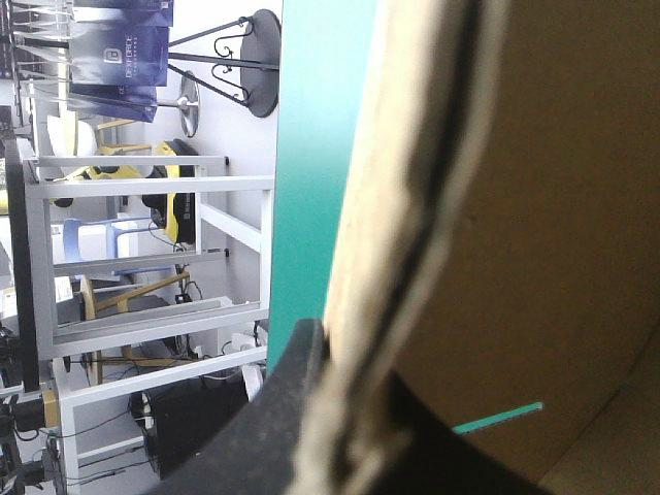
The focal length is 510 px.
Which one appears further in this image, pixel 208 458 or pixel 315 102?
pixel 315 102

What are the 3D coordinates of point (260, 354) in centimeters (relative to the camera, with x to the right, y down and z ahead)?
(-26.4, 52.6, 203.0)

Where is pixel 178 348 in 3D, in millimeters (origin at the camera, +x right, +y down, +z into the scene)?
(-986, 842, 3420)

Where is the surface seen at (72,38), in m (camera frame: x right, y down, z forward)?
(-0.901, -0.652, 1.830)

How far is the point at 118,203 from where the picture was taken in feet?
12.32

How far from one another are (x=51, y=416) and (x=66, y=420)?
0.173 ft

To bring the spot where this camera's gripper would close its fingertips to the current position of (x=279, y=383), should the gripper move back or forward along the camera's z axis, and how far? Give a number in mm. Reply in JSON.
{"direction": "back", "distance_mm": 32}

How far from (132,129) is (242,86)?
1956 mm

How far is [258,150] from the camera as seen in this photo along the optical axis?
2335 millimetres

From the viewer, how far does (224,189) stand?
6.028 ft

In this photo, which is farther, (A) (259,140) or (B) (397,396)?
(A) (259,140)

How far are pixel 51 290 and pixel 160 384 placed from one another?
0.50 metres

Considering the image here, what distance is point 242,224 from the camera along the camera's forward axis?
2213mm

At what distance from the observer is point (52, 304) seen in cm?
170.7

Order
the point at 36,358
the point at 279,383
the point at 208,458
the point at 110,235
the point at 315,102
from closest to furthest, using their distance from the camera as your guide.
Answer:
the point at 208,458 → the point at 279,383 → the point at 315,102 → the point at 36,358 → the point at 110,235

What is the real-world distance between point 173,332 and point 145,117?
3.044ft

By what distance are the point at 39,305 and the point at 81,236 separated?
198.0cm

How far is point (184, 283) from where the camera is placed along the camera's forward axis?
3484mm

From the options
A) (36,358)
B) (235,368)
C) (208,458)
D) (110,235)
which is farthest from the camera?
(110,235)

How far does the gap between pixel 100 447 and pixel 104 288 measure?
1.25 m

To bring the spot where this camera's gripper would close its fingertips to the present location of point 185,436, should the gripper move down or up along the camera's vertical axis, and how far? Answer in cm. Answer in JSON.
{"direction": "down", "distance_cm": 80.6}

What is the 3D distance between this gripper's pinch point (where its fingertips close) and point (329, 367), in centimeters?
2.7

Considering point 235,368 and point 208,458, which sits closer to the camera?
point 208,458

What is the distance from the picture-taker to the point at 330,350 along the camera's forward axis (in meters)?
0.10

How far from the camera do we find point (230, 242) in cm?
268.8

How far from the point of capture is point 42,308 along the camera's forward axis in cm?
163.8

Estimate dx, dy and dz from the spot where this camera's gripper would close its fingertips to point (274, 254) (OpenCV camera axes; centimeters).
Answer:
(-6.2, 0.6, 47.4)
